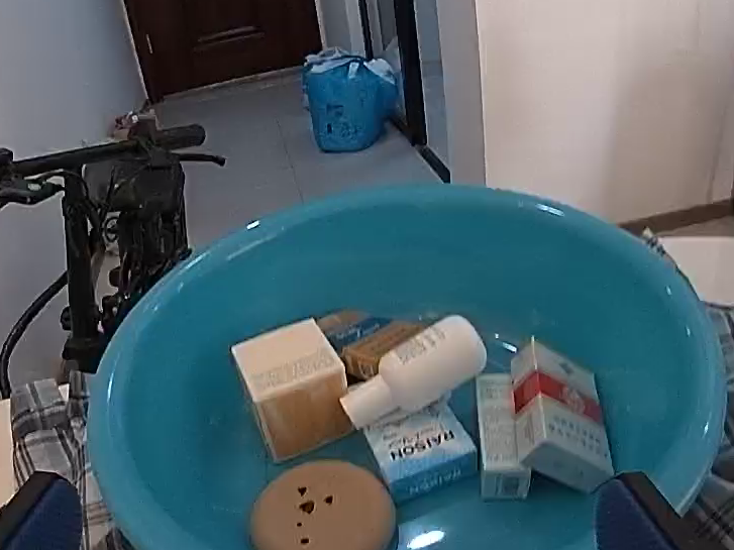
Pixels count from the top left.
Looking from the camera, on which side of the bicycle @ column 100, row 219 would you find the round tan disc @ column 324, row 520, right or left?
right
For a loop over y counting down from height-1 in top-left-origin pixel coordinates, which is reached first, the bicycle @ column 100, row 219 or the round tan disc @ column 324, row 520?
the round tan disc
Suppose something hits the white bottle @ column 417, row 367 on the side next to the bicycle @ column 100, row 219. Does the white bottle @ column 417, row 367 move right or left in the image?
right
Treating the image as a 2D array with row 0 at the bottom, is the white bottle @ column 417, row 367 in a higher-numbered row than the round tan disc @ column 324, row 520?
yes
